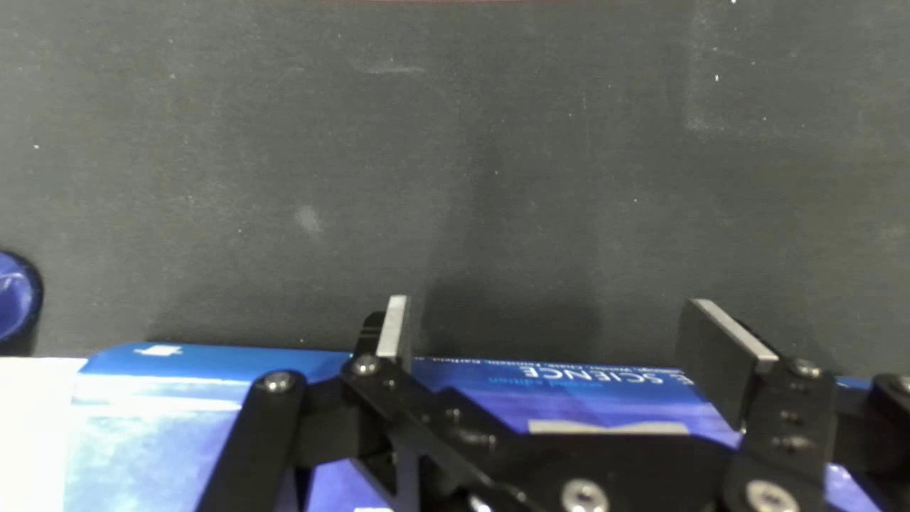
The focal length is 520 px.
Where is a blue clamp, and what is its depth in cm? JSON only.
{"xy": [15, 295], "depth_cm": 16.7}
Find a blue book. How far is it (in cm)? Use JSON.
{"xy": [583, 408], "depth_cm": 15.5}
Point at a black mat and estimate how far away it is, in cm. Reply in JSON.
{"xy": [498, 178], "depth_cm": 18.7}
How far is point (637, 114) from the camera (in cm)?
19.1
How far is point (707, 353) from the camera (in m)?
0.147
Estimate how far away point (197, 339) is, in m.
0.179
